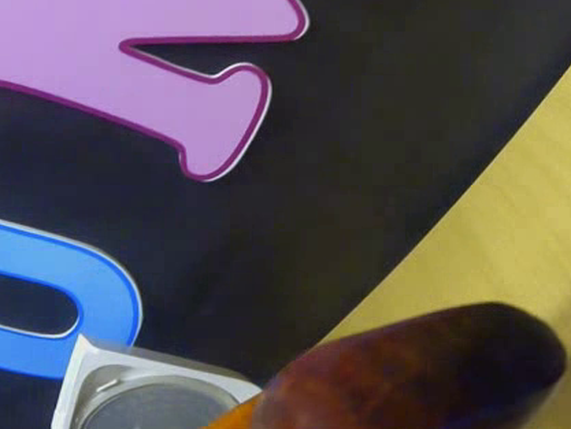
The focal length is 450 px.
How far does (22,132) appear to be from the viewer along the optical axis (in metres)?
0.300

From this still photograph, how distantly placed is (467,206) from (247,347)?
0.382 m

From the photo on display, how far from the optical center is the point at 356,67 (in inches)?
14.41

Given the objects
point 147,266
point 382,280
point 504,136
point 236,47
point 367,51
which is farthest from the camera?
point 382,280

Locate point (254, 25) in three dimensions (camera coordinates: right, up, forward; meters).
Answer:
(-0.025, 0.162, 0.307)

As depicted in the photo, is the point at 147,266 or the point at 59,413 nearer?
the point at 59,413

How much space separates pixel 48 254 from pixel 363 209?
1.103 feet

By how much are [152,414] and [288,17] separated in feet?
1.391

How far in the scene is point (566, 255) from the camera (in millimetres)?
405

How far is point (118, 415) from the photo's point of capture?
0.363 metres

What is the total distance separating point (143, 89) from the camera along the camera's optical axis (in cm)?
31.2

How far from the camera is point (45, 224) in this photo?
14.08 inches

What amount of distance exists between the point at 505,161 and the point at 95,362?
0.547 metres

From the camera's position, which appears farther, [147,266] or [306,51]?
[147,266]

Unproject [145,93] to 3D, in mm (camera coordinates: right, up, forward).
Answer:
(-107, 104, 315)

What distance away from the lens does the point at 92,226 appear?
37.7 centimetres

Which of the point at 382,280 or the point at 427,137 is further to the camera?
the point at 382,280

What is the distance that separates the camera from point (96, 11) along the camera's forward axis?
260 mm

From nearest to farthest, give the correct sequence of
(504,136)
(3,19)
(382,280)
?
(3,19), (504,136), (382,280)

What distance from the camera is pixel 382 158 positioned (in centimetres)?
44.7

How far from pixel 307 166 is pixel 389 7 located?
0.185 m

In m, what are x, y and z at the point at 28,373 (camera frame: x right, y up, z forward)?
(-0.319, -0.222, 0.447)

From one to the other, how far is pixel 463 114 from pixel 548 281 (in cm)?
22.8
